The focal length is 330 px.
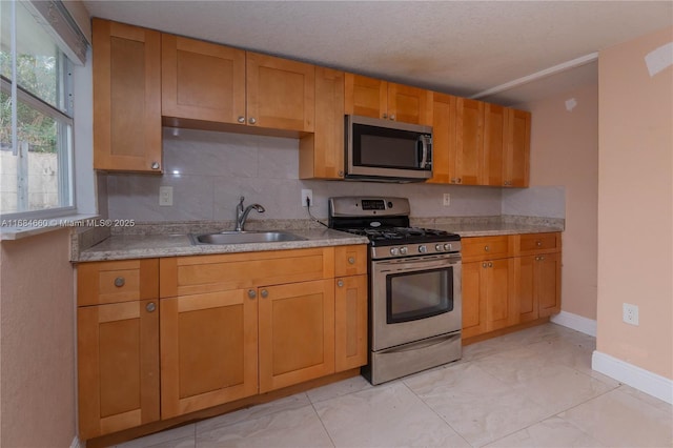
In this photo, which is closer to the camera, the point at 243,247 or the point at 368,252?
the point at 243,247

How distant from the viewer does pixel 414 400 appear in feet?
6.01

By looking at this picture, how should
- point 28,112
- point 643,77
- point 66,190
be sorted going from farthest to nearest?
point 643,77 → point 66,190 → point 28,112

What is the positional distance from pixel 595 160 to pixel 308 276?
2.54 meters

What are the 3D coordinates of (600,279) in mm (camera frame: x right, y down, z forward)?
(1720, 359, 2123)

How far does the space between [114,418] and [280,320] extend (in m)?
0.82

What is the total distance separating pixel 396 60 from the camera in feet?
7.13

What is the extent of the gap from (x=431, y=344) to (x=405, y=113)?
5.41 ft

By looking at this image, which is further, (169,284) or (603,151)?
(603,151)

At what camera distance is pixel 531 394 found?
6.12 ft

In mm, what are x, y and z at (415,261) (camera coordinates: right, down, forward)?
(507, 238, 2084)

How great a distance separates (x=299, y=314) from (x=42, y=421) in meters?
1.06

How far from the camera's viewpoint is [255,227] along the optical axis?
88.9 inches

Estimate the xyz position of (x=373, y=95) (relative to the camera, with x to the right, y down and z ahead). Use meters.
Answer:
(0.26, -0.91, 2.30)

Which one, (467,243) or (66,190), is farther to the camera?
(467,243)

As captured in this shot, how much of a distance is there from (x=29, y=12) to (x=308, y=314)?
1706mm

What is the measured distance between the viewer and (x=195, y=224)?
6.90ft

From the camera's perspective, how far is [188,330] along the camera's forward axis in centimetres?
155

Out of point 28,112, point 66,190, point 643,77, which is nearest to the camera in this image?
point 28,112

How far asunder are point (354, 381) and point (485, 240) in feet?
4.57

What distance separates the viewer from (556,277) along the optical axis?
289 cm

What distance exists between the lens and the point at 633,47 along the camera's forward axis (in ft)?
6.31

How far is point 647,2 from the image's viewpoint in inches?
61.3
